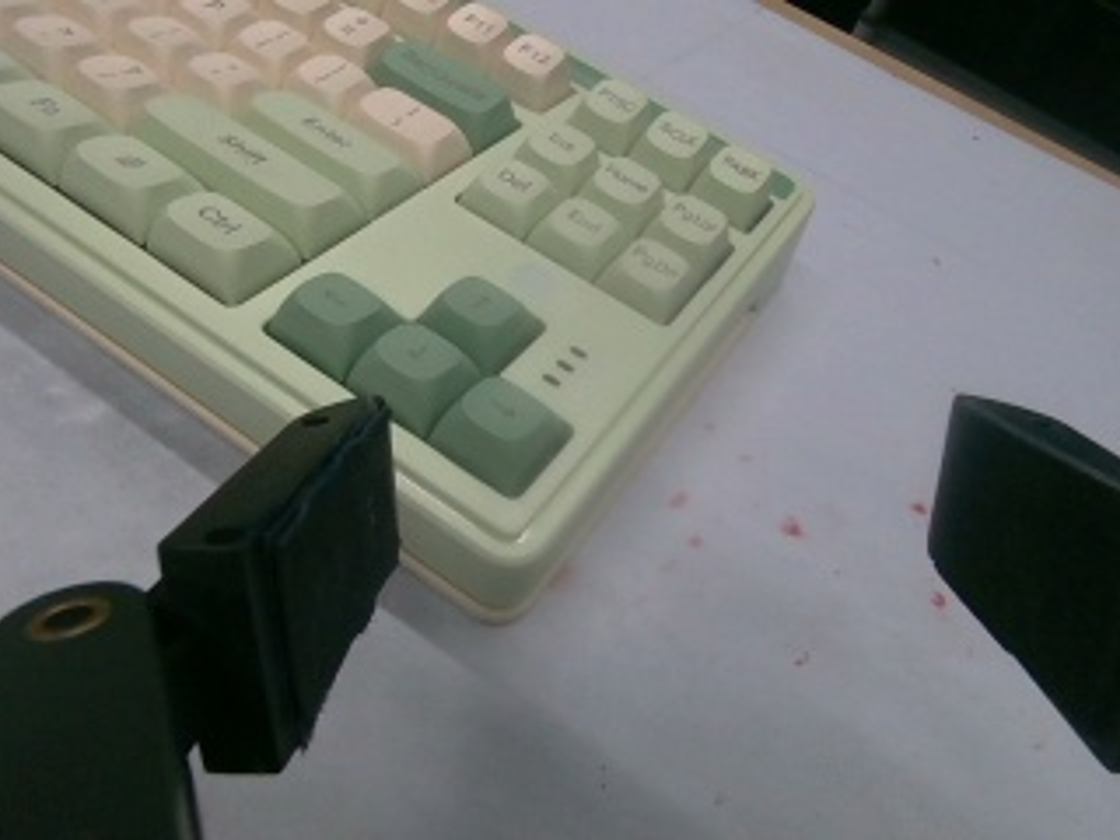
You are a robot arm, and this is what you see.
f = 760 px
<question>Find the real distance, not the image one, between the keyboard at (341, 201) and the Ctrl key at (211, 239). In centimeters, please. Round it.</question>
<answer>3 centimeters</answer>
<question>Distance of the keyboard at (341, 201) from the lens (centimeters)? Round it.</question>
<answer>16 centimeters</answer>
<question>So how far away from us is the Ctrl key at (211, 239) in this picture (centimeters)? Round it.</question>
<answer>14 centimeters</answer>
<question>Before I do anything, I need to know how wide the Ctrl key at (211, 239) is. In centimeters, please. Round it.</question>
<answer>2 centimeters</answer>
